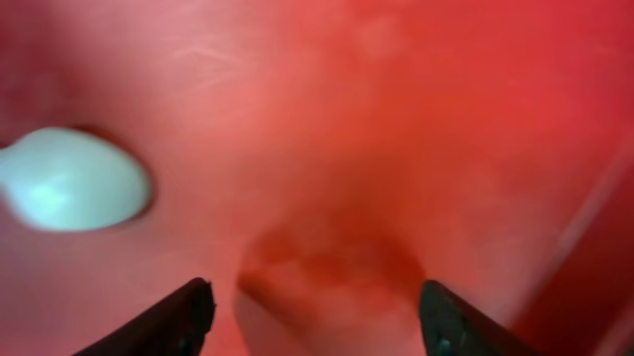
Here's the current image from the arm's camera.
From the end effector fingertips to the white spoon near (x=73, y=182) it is 83 mm.
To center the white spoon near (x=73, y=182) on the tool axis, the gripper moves 76 mm to the left and 27 mm up.
